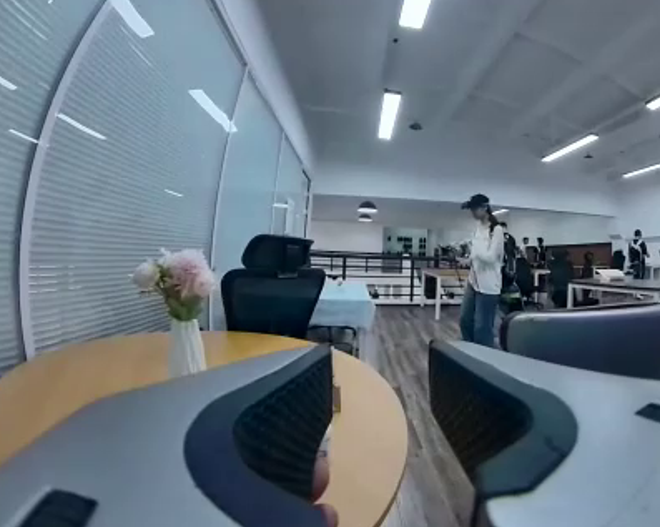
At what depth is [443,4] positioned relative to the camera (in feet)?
5.087

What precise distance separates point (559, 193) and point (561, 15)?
12.801ft

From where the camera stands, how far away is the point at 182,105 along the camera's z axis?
1.043 m

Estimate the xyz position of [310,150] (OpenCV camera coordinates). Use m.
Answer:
(-0.406, -1.966, 4.165)

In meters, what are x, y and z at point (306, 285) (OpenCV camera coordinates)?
(-0.114, 0.106, 1.250)

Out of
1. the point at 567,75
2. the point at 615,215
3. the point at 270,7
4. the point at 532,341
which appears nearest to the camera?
the point at 532,341

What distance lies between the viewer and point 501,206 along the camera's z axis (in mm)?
4217

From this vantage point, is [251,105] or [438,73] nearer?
[251,105]

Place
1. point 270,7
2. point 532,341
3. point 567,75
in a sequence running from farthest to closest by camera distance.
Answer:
point 567,75 → point 270,7 → point 532,341

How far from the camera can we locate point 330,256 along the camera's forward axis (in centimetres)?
500.5

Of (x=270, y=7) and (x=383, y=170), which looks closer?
(x=270, y=7)

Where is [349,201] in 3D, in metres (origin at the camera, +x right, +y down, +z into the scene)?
(0.385, -1.250, 5.006)

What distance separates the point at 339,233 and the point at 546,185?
461.5 cm

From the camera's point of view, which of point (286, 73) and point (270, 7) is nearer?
point (270, 7)

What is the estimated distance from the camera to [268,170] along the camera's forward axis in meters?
2.439

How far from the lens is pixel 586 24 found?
1028 mm

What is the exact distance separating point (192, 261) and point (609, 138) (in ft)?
20.158

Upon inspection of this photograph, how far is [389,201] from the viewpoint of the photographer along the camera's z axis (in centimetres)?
484.8

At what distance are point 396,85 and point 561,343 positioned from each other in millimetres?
4012

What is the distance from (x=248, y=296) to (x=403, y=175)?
13.957ft

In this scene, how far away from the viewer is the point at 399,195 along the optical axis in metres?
4.570

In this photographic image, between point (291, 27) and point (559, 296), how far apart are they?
15.904 ft

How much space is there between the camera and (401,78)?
285.1 centimetres
